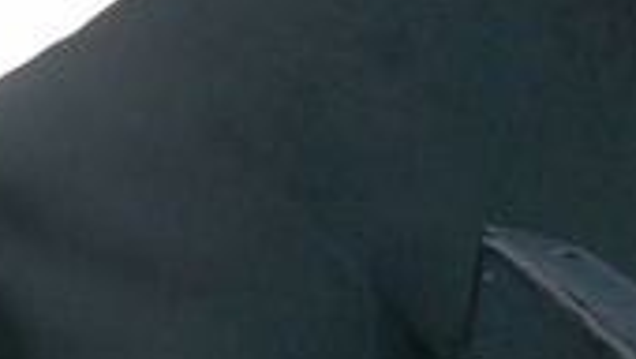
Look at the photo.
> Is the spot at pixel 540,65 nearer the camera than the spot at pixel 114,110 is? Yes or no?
No.
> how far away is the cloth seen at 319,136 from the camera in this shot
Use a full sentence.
The range from the camera to the cloth seen at 319,136 is 16.9 centimetres.
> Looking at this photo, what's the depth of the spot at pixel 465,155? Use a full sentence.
Seen from the camera, the spot at pixel 465,155 lies at a depth of 17.5 centimetres.
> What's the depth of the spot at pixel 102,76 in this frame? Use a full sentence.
The spot at pixel 102,76 lies at roughly 16.7 centimetres from the camera.
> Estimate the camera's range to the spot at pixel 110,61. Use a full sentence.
The depth at the spot at pixel 110,61 is 17.1 centimetres.
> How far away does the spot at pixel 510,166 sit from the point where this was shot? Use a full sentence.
The z-distance from the camera to the spot at pixel 510,166 is 17.6 centimetres.
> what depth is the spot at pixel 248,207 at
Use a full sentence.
The distance between the lens and the spot at pixel 248,207 is 15.0 centimetres.
